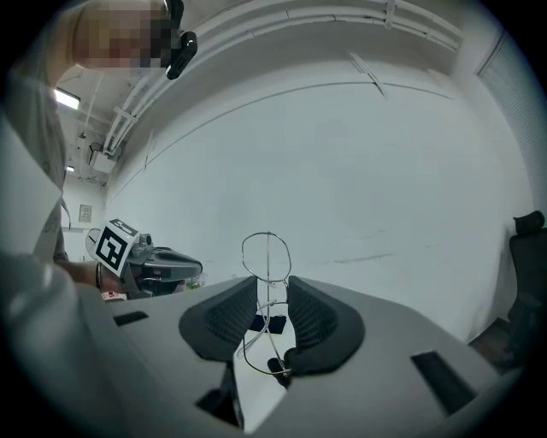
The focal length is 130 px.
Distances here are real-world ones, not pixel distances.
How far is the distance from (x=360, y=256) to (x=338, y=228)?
15.3cm

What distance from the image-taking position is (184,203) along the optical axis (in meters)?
0.815

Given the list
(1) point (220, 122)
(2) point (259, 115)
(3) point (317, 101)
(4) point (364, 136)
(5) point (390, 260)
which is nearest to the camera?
(5) point (390, 260)

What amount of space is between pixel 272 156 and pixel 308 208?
1.088ft

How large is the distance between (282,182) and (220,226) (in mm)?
415

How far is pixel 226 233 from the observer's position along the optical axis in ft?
2.240

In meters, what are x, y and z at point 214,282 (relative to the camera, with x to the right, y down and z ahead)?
(-0.365, 0.399, 0.689)

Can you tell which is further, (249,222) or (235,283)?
(249,222)

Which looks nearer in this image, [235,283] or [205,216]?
[235,283]

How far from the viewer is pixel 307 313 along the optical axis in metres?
0.081

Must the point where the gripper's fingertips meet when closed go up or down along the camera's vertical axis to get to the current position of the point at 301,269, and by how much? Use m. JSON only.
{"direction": "down", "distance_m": 0.185}

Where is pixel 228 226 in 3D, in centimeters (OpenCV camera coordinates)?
(-25.1, 5.2, 68.3)

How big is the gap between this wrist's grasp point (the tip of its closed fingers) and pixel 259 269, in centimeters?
55.3

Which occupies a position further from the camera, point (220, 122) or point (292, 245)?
point (220, 122)

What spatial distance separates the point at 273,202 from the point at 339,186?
1.041ft

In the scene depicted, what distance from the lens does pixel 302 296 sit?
8.9cm

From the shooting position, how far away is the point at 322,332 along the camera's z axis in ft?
0.203

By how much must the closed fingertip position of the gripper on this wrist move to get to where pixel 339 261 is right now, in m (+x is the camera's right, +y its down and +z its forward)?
(0.289, 0.140, 0.402)

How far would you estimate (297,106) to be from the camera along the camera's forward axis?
0.619 m

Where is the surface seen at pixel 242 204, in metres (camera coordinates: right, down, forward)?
(-0.170, -0.067, 0.667)

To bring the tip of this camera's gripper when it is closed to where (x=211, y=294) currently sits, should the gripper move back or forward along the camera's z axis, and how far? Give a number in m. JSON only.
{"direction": "back", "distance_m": 0.045}

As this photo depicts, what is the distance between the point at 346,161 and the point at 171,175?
127.9 cm

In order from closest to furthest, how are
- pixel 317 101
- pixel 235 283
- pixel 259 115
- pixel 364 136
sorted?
pixel 235 283 < pixel 364 136 < pixel 317 101 < pixel 259 115

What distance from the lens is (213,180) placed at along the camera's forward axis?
2.434 feet

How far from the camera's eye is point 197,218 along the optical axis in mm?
758

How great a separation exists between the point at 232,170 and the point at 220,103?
70.2 centimetres

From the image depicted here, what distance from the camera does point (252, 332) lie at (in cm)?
46.4
